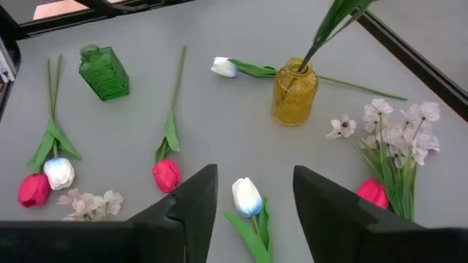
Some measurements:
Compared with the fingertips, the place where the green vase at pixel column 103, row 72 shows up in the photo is higher.
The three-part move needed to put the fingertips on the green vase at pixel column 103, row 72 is 22.4 cm to the left, 1.3 cm up and 29.4 cm forward.
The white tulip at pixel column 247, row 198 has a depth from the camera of 28.6 cm.
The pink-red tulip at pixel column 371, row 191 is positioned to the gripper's right.
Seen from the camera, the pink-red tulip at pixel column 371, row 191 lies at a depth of 28.9 cm.
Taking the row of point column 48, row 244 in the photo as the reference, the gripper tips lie above it.
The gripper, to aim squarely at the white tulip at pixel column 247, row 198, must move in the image down.
